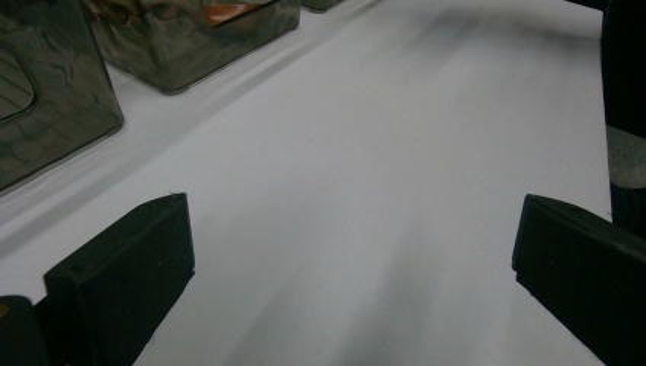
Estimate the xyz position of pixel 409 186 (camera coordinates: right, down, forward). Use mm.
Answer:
(48, 2, 187)

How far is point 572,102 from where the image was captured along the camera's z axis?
27.5 centimetres

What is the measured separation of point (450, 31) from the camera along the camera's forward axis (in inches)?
13.33

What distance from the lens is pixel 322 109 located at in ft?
0.73

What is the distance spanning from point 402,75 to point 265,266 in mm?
196

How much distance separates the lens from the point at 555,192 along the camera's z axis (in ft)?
0.66

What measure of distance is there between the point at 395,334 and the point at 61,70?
0.18m

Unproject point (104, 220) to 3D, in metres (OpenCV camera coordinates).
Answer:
(-0.098, 0.017, 0.148)

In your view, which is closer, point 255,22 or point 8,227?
point 8,227

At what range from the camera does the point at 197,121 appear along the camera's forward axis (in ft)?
0.65

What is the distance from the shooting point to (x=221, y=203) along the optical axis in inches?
6.40

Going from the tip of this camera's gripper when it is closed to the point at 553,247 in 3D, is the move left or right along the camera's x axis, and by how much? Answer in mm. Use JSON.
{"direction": "right", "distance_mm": 43}

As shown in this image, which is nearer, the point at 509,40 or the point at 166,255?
the point at 166,255

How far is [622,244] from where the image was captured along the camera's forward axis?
63mm

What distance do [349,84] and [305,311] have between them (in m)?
0.17

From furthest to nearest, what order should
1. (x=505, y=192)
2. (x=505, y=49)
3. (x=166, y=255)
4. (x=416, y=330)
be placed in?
(x=505, y=49)
(x=505, y=192)
(x=416, y=330)
(x=166, y=255)

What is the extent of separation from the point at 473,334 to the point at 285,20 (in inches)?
10.21

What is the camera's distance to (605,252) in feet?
0.21

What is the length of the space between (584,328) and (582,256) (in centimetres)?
1.5

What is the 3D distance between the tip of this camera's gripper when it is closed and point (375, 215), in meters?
0.06

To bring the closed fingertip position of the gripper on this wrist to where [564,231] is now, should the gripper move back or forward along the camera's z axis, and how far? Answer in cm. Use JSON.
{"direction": "back", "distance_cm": 4.1}

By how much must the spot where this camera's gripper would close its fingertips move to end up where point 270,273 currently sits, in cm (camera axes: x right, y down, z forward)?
(-3.2, 3.1, 2.8)

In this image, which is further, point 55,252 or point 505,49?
point 505,49

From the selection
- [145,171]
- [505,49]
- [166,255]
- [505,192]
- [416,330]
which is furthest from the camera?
[505,49]

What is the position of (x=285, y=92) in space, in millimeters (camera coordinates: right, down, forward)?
(-26, -63, 231)

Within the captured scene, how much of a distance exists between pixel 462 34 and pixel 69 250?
369 mm

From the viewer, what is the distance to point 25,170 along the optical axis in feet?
0.50
